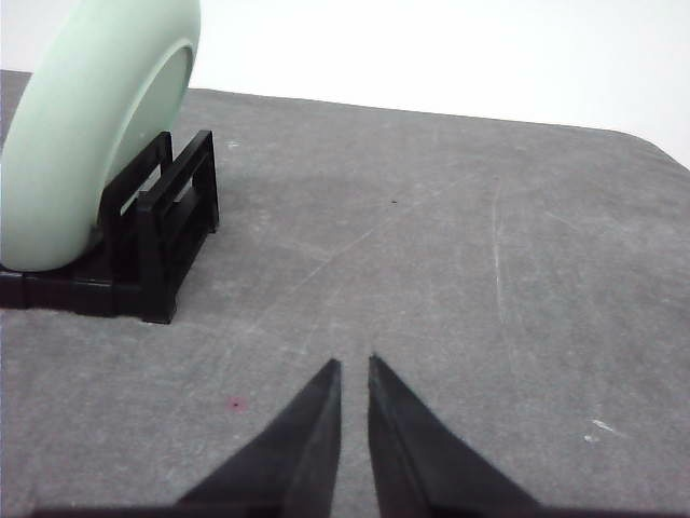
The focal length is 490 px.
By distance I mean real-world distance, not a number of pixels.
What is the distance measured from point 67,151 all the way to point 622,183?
1.785 ft

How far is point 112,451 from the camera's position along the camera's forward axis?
0.221 metres

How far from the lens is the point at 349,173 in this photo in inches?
19.75

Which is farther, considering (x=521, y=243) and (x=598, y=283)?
(x=521, y=243)

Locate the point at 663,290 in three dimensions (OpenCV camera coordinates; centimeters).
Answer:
(23.7, 2.5, 37.6)

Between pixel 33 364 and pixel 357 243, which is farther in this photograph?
pixel 357 243

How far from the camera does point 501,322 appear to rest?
0.324m

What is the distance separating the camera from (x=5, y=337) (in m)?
0.269

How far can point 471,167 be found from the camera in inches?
21.48

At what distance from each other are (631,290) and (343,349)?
0.233 m

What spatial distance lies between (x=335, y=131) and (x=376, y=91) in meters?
0.129

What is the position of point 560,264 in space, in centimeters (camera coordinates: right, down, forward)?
(16.5, 0.6, 39.3)

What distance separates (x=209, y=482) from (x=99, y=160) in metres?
0.198

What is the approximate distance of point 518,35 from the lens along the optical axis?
643 mm

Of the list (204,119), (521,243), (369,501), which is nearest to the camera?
(369,501)

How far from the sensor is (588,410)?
0.269 metres

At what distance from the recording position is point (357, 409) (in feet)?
0.833

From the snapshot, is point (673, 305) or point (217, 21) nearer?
point (673, 305)

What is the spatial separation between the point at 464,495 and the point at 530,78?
2.306 feet

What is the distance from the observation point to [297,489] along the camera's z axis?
0.231 ft

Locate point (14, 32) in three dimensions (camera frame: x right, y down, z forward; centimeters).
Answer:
(-44.6, -29.5, 63.7)

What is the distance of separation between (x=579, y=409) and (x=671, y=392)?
0.212 ft

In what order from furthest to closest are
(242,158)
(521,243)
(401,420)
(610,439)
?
(242,158), (521,243), (610,439), (401,420)
